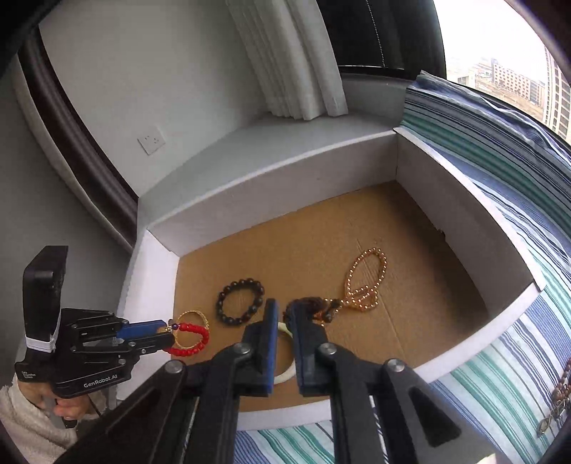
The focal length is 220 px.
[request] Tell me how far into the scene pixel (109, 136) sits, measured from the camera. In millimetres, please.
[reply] approx. 547 mm
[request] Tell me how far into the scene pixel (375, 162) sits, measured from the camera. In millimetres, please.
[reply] approx. 310 mm
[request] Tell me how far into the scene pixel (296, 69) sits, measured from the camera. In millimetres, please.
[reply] approx. 487 mm
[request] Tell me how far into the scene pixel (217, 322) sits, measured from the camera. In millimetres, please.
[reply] approx. 288 mm
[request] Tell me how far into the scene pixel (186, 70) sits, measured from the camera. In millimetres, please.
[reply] approx. 542 mm
